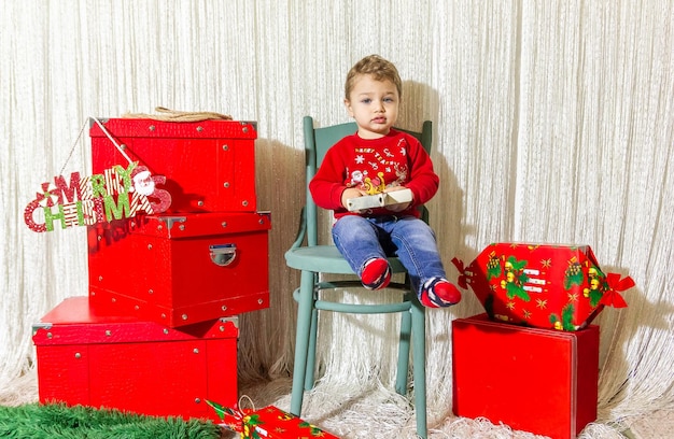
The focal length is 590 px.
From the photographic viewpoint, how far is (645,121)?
1.53 m

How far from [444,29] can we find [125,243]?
3.26ft

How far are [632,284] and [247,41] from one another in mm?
1160

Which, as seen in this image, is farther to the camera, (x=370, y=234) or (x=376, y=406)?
(x=376, y=406)

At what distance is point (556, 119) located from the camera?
1.56 metres

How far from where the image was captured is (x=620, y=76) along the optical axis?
1535 millimetres

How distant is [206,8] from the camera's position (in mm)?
1634

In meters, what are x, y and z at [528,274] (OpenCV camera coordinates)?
(0.42, 0.12, 1.30)

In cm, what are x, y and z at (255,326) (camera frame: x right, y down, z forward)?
(-24, 31, 170)

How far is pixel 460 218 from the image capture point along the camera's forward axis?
161 cm

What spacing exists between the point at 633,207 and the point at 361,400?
88 cm

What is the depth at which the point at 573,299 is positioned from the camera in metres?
1.25

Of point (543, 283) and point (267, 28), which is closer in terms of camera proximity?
point (543, 283)

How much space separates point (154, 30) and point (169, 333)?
0.85 meters

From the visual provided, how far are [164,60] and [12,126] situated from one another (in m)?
0.46

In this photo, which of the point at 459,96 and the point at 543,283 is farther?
the point at 459,96

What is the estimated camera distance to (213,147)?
4.62 ft

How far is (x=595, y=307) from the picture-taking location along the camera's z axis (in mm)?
1264

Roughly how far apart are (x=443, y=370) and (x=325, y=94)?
83 cm

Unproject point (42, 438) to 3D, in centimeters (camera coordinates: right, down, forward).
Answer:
(-58, 43, 116)

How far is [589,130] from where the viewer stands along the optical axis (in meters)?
1.55
